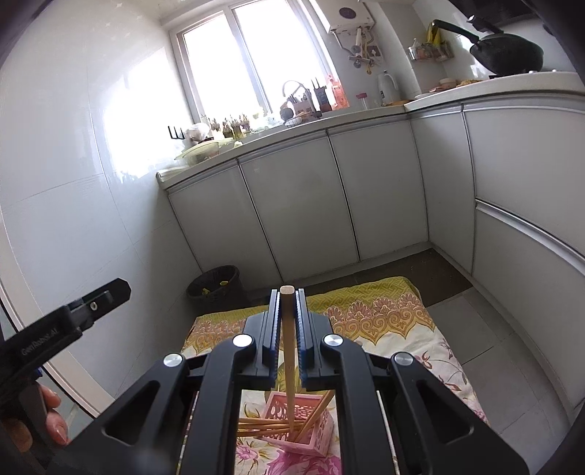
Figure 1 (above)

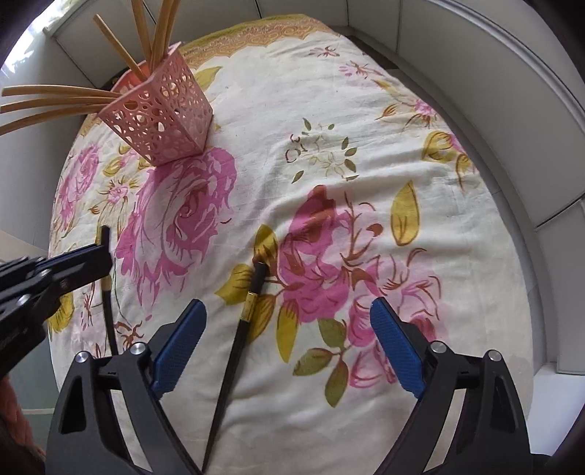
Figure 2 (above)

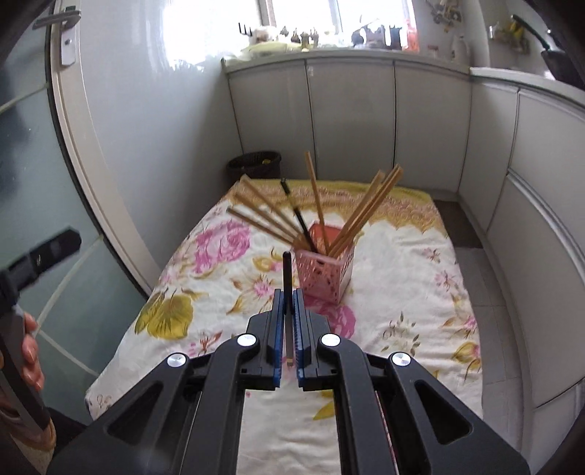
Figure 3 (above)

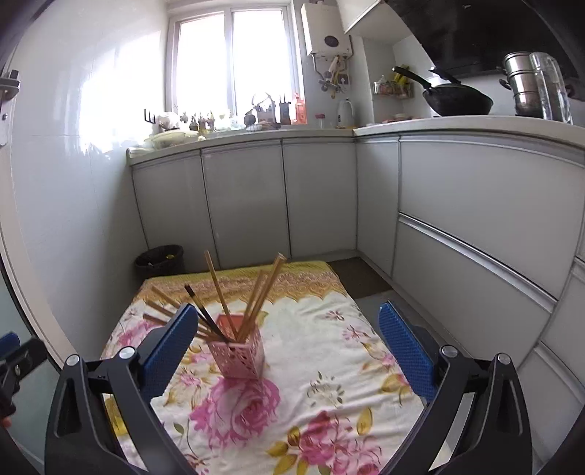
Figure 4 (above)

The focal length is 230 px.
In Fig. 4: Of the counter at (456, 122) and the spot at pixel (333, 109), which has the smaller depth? The counter at (456, 122)
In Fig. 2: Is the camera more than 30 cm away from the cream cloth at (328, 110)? No
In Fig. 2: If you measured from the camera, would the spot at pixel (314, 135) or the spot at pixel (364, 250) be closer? The spot at pixel (364, 250)
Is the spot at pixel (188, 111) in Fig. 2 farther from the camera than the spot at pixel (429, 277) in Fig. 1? No
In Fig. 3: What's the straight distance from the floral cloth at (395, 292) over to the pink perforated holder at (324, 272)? 14.0 cm
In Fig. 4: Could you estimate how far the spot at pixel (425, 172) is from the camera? 65.2 cm
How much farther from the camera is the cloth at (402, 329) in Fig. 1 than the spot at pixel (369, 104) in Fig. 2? 20.2 cm
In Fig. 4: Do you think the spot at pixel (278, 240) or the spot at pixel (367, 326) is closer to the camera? The spot at pixel (367, 326)
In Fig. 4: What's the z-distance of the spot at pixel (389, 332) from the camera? 10.0 cm
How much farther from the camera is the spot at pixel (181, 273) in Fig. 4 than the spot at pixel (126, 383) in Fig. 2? 90.9 cm
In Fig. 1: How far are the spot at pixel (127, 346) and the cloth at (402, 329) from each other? 77.1 cm
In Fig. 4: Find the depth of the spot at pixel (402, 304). 92.1 cm
